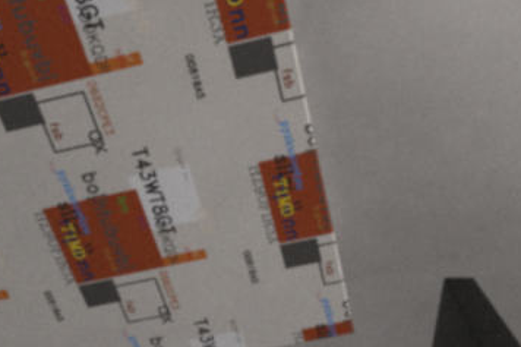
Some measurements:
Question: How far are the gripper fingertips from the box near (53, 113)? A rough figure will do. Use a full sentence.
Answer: Measured at the fingertips, my distance to the box is 11 cm.

